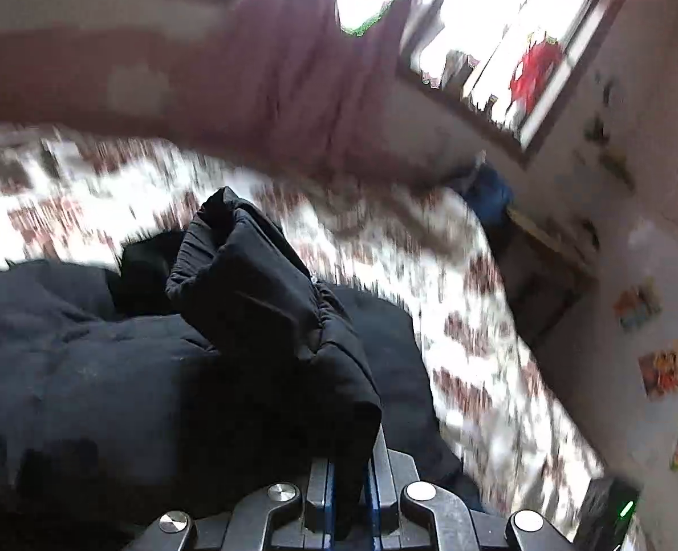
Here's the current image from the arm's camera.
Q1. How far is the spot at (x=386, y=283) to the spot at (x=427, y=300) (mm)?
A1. 134 millimeters

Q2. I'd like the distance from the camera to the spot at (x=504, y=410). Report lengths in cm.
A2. Its depth is about 54.6 centimeters.

